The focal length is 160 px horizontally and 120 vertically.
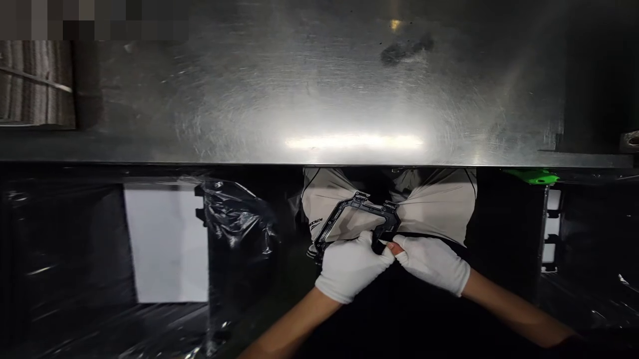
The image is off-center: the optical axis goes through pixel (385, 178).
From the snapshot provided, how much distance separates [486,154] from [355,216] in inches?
13.25

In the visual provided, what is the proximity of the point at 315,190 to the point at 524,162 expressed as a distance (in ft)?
1.538

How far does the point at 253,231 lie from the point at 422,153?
416 mm

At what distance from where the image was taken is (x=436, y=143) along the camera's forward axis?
9.98 inches

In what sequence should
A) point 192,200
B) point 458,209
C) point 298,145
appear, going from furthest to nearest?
point 192,200
point 458,209
point 298,145

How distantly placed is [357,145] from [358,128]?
0.033 m

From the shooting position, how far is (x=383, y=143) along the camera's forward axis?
9.78 inches

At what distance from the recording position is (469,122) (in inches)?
10.07

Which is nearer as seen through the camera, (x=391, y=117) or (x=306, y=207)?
(x=391, y=117)

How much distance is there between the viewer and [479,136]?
0.258 meters

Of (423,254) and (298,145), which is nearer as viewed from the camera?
(298,145)

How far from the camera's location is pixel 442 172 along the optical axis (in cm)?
40.5

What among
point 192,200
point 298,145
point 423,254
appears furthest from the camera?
point 192,200

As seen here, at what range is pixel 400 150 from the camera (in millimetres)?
250

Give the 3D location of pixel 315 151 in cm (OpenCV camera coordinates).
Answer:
(-10.3, -5.2, 24.0)

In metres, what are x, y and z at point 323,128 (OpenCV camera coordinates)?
(-0.090, -0.098, 0.240)

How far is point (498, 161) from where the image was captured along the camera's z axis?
0.261 metres

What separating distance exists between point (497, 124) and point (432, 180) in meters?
0.210

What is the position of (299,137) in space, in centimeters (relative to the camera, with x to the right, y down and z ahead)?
(-12.4, -7.9, 23.8)

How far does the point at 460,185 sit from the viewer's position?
0.402 metres

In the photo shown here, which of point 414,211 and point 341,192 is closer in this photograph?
point 414,211

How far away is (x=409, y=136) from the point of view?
0.250 meters

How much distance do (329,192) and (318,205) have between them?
0.173ft
